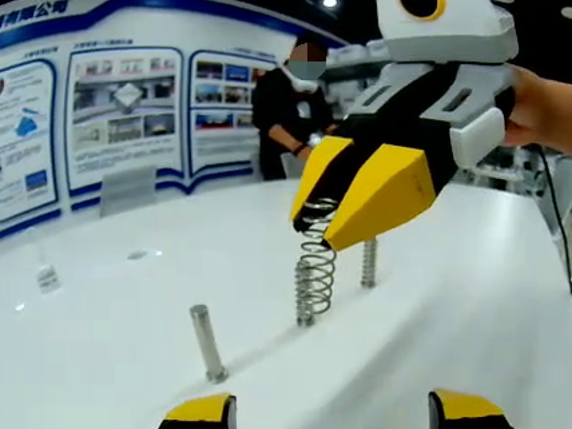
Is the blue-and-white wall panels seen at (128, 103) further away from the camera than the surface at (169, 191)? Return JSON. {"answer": false}
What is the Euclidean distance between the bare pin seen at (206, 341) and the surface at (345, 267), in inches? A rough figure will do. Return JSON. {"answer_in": 9}
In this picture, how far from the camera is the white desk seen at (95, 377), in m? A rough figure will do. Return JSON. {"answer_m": 0.17}
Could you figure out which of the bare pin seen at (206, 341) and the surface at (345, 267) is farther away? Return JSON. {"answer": "surface at (345, 267)"}
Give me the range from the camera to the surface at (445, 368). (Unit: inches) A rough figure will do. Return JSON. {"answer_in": 6}
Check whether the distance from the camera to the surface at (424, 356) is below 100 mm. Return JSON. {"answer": false}
